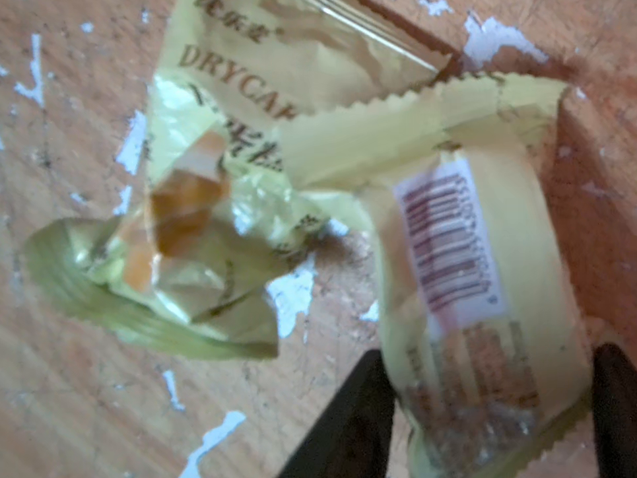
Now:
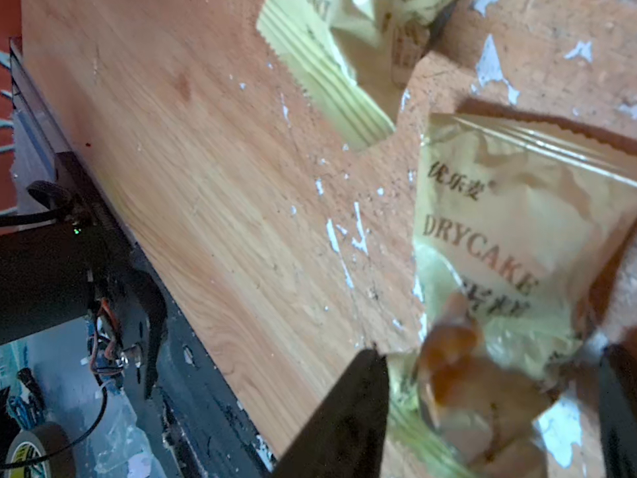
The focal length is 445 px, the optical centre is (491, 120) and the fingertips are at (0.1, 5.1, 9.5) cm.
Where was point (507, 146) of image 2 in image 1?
[300, 1]
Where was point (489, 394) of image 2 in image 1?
[225, 251]
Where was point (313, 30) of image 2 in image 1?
out of view
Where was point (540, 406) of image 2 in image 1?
[277, 270]
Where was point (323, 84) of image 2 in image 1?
out of view
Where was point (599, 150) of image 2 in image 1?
[395, 31]
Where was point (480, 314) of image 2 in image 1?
[238, 162]
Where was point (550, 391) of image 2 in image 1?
[290, 258]
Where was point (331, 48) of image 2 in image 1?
out of view
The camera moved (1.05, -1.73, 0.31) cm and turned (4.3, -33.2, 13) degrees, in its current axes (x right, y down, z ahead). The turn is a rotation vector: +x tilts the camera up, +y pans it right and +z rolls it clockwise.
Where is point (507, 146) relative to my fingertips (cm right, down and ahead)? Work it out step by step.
In image 1: (300, 1)
Lens distortion: small, but non-square pixels can throw off triangulation
Estimated depth ≈ 9.0 cm
Right of the camera = (x − centre x) × depth / focal length = (507 − 491) × 9.0 / 445 = 0.3 cm
Down from the camera = (y − centre y) × depth / focal length = (146 − 120) × 9.0 / 445 = 0.5 cm
From the fingertips = (right, down, depth) − fingertips = (0.3, 0.5, 9.0) − (0.1, 5.1, 9.5) = (0.2, -4.6, -0.5) cm
Between the fingers? no
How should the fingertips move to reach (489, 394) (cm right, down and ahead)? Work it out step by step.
In image 1: (225, 251)
Lens distortion: small, but non-square pixels can throw off triangulation
Estimated depth ≈ 8.4 cm
Right of the camera ≈ 0.0 cm
Down from the camera ≈ 4.8 cm
From the fingertips = (right, down, depth) − fingertips = (0.0, 4.8, 8.4) − (0.1, 5.1, 9.5) = (-0.1, -0.3, -1.1) cm
Between the fingers? yes
